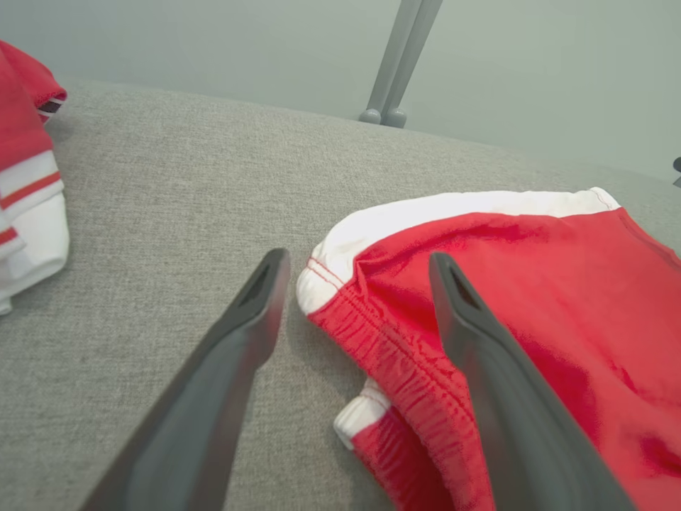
- camera range to the spot at (x=86, y=294): 128 mm
- the spot at (x=3, y=72) distance to camera: 121 mm
- the spot at (x=543, y=290) camera distance: 179 mm
- range to the spot at (x=648, y=229): 308 mm
- range the spot at (x=150, y=222) to the spot at (x=86, y=294): 42 mm
- line length the spot at (x=324, y=275) to the spot at (x=543, y=290): 124 mm
- the spot at (x=37, y=400) range from camera: 104 mm
- the spot at (x=324, y=275) distance to camera: 128 mm
